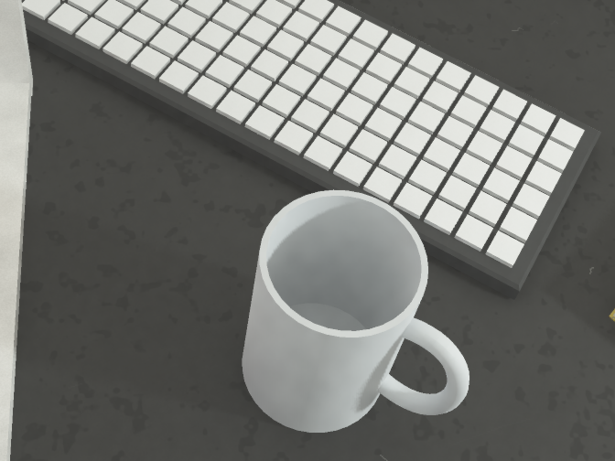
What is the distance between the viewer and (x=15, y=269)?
54.2 cm

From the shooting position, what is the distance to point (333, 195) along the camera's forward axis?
475mm

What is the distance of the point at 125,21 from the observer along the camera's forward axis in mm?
635

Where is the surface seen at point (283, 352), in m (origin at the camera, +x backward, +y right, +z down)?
(-0.468, -0.011, 0.053)

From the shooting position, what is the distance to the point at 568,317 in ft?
1.90

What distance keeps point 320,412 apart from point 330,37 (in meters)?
0.24

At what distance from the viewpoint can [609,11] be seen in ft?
2.33

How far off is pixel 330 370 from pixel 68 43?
273 mm

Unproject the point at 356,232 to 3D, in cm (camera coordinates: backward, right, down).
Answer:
(-49.9, 2.3, 0.1)

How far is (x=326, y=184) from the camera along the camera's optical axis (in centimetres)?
59.0

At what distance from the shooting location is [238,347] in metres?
0.55

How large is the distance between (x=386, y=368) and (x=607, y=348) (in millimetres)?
149

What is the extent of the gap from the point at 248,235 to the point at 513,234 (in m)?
0.14

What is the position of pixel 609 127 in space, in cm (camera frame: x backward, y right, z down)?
(-65.6, 18.7, -6.4)

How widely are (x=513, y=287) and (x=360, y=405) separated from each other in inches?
4.59

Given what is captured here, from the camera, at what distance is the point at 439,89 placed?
2.076ft

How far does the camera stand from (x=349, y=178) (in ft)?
1.94
